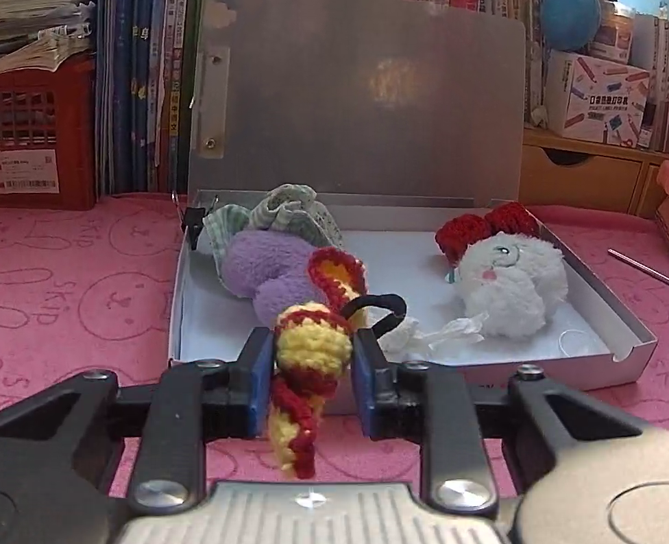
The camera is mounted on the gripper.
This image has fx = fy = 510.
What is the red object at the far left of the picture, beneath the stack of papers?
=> A plastic basket
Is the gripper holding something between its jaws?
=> Yes, it is.
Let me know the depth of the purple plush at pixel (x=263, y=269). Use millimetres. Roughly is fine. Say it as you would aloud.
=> three hundred six millimetres
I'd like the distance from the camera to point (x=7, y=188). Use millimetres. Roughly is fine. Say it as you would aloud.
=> four hundred ten millimetres
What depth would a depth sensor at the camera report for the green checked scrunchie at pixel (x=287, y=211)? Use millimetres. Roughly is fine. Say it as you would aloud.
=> three hundred twenty-eight millimetres
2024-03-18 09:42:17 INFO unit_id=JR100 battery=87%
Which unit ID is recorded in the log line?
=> The unit ID recorded is JR100.
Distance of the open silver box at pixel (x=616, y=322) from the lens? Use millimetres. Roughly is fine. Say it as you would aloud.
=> three hundred twenty-five millimetres
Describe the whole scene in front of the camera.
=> A gripper holds a small red and yellow knitted item in front of an open, shallow box on a pink patterned cloth. Soft items in purple, green check, white and red lie inside the box. Books, a red plastic basket and a wooden drawer unit stand in the background.
